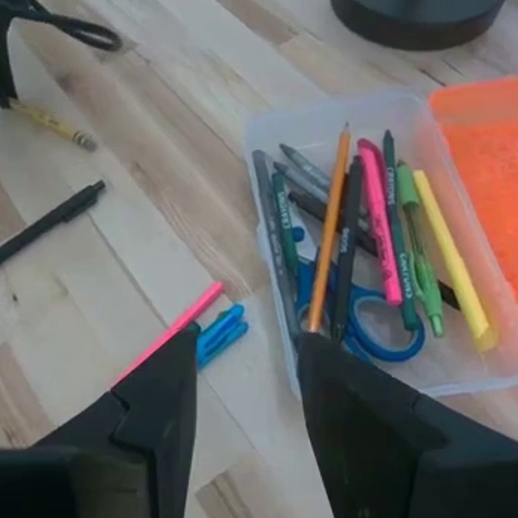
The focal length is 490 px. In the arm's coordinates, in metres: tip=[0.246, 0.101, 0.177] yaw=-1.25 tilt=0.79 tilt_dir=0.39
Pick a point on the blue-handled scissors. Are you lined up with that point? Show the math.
Blue-handled scissors: pixel (366, 295)
Where the gripper would land if lowered vertically: (244, 437)
Error right in the image ~ 0.079 m
Error up in the image ~ 0.083 m
Image right, in the arm's axes = (cos(yaw), sin(yaw)) = (cos(-1.25), sin(-1.25)) = (0.315, -0.949)
Image up, in the arm's axes = (-sin(yaw), cos(yaw)) = (0.949, 0.315)
Move = error right * image right + error up * image up = 0.079 * (0.315, -0.949) + 0.083 * (0.949, 0.315) = (0.104, -0.049) m
Target = tip + move = (0.246, 0.101) + (0.104, -0.049) = (0.350, 0.052) m
Distance to move = sqrt(0.104**2 + (-0.049)**2) = 0.115 m
Lined up (within 0.02 m)? 0.115 >= 0.02, so no
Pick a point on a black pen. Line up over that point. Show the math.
Black pen: pixel (83, 201)
Where the gripper would land if lowered vertically: (244, 437)
Error right in the image ~ -0.117 m
Error up in the image ~ 0.171 m
Image right, in the arm's axes = (cos(yaw), sin(yaw)) = (cos(-1.25), sin(-1.25)) = (0.315, -0.949)
Image up, in the arm's axes = (-sin(yaw), cos(yaw)) = (0.949, 0.315)
Move = error right * image right + error up * image up = -0.117 * (0.315, -0.949) + 0.171 * (0.949, 0.315) = (0.125, 0.165) m
Target = tip + move = (0.246, 0.101) + (0.125, 0.165) = (0.371, 0.266) m
Distance to move = sqrt(0.125**2 + 0.165**2) = 0.207 m
Lined up before moving (within 0.02 m)? 0.207 >= 0.02, so no
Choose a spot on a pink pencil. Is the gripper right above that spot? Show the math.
Pink pencil: pixel (366, 145)
Where the gripper would land if lowered vertically: (244, 437)
Error right in the image ~ 0.096 m
Error up in the image ~ 0.202 m
Image right, in the arm's axes = (cos(yaw), sin(yaw)) = (cos(-1.25), sin(-1.25)) = (0.315, -0.949)
Image up, in the arm's axes = (-sin(yaw), cos(yaw)) = (0.949, 0.315)
Move = error right * image right + error up * image up = 0.096 * (0.315, -0.949) + 0.202 * (0.949, 0.315) = (0.222, -0.027) m
Target = tip + move = (0.246, 0.101) + (0.222, -0.027) = (0.468, 0.074) m
Distance to move = sqrt(0.222**2 + (-0.027)**2) = 0.224 m
Lined up (within 0.02 m)? 0.224 >= 0.02, so no
